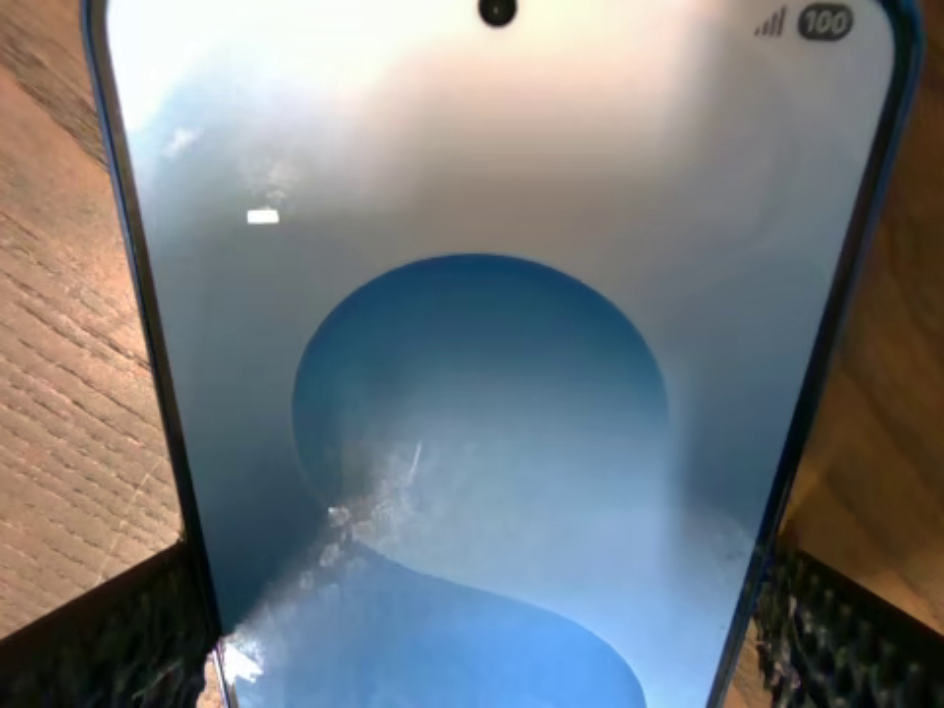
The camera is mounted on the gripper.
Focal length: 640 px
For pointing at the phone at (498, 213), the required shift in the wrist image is up.
